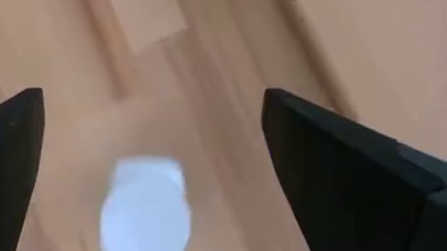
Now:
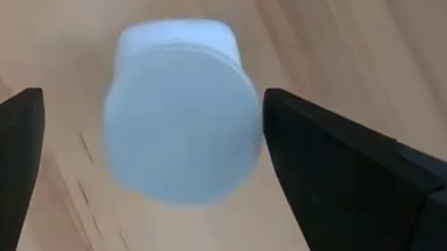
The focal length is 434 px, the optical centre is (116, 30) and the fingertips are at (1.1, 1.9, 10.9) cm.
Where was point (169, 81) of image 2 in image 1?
[142, 195]
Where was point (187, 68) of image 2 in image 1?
[152, 188]
